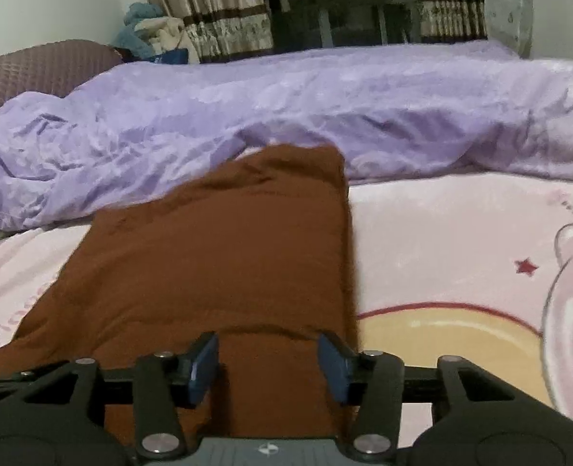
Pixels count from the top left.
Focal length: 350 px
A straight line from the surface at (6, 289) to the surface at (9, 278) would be 3 centimeters long.
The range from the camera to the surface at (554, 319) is 23 centimeters.
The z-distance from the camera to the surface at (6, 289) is 40 centimeters.
